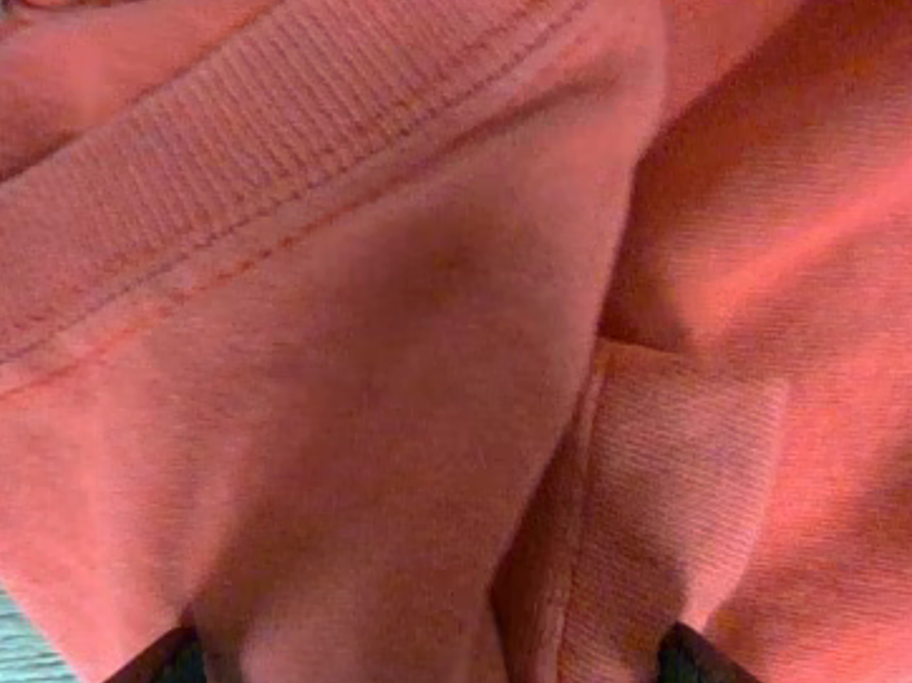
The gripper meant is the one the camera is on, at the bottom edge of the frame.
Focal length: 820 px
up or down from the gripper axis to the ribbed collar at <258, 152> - up
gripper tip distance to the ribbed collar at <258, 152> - 0.061m
